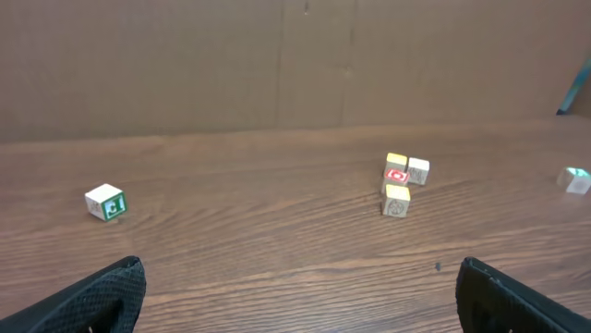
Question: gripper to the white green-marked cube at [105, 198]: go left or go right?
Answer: Left.

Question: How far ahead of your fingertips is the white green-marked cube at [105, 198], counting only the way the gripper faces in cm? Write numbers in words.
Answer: Twenty-two centimetres.

